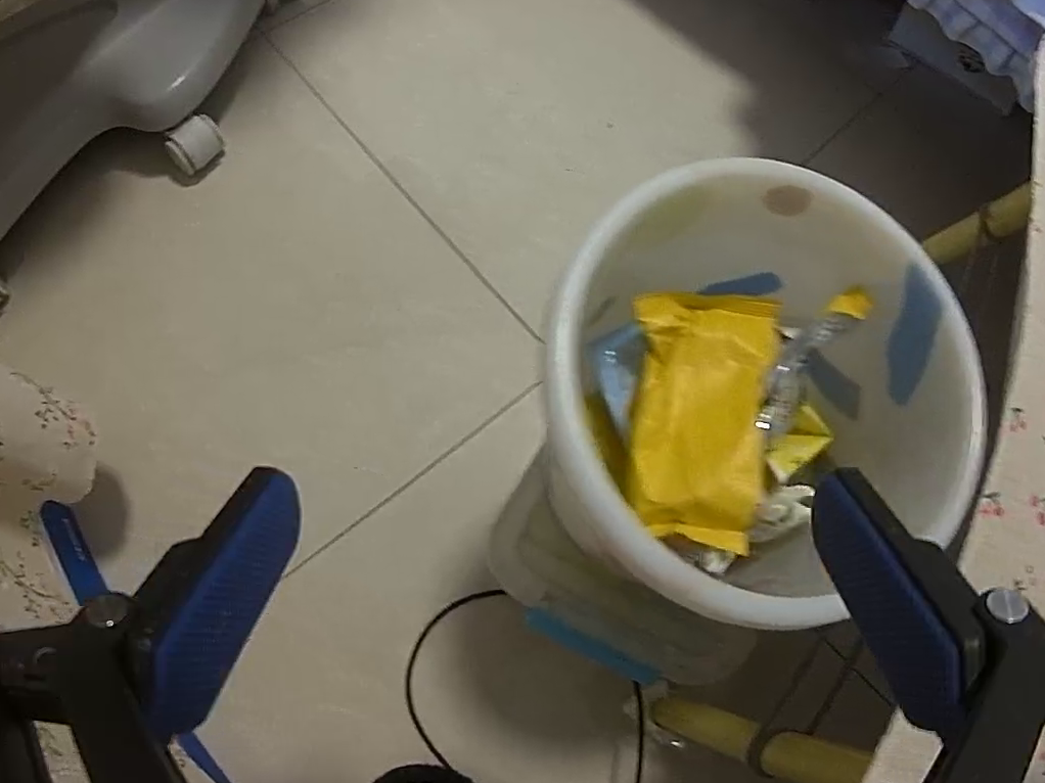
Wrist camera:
Query: Could you tell me the width of the yellow wrapper @ (695, 486) (cm)? Just the number.
Result: 5.4
Query: From where this photo was taken, how far away is the white bin @ (900, 383) (cm)? Just the number.
Result: 26.5
